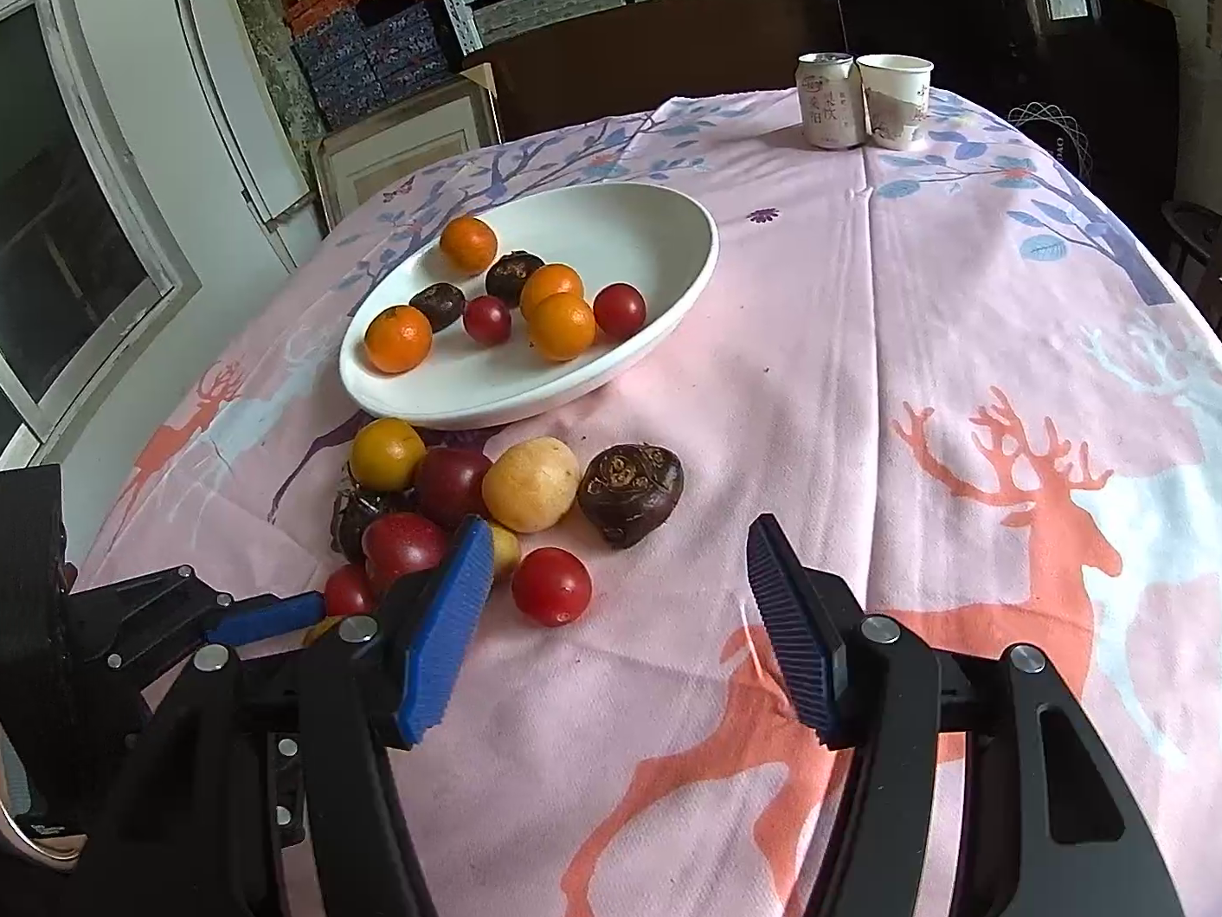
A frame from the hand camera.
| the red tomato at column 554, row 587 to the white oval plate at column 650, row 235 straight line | 26.0 centimetres |
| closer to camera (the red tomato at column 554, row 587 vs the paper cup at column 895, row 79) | the red tomato |
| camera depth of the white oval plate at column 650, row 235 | 36.3 centimetres |
